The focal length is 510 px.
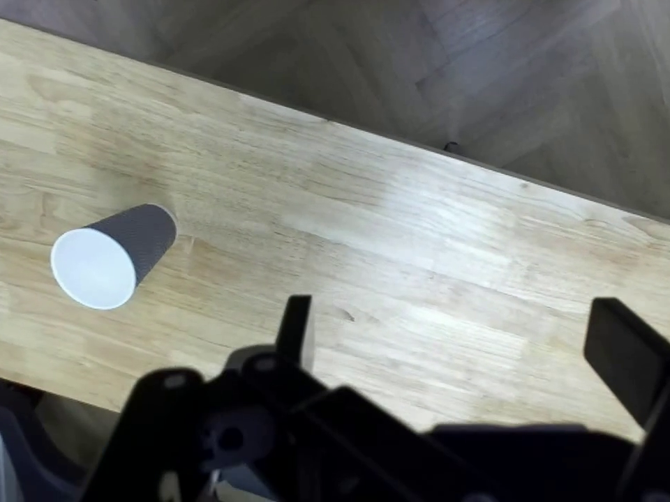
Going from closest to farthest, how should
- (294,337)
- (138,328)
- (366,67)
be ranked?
(294,337), (138,328), (366,67)

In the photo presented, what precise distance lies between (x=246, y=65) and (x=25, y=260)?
2.391ft

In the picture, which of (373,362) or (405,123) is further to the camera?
(405,123)

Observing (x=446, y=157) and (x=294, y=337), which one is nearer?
(x=294, y=337)

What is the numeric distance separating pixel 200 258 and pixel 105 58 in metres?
0.25

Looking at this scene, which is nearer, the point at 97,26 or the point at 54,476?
the point at 97,26

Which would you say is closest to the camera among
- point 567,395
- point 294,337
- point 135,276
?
point 294,337

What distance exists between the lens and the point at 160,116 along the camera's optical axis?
598mm

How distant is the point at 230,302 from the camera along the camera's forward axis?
0.68 meters

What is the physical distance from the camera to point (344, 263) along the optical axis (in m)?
0.64

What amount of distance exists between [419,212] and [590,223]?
0.20 m

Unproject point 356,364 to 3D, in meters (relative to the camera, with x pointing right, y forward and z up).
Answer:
(0.030, 0.693, -0.154)

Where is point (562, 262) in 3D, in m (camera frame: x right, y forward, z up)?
(0.270, 0.595, -0.014)

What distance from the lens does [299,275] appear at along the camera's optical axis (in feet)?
2.14

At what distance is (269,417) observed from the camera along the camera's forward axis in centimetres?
10.8

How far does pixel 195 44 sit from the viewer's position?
1.24 m

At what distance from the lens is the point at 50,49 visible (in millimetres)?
586

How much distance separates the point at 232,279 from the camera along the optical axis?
669 mm

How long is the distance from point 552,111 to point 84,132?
0.99 meters

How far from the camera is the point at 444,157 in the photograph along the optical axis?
56.8 centimetres

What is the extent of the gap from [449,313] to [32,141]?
55.1 cm

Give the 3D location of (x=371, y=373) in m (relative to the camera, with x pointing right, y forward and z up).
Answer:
(0.050, 0.695, -0.167)

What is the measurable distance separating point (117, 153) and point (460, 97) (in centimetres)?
82.6
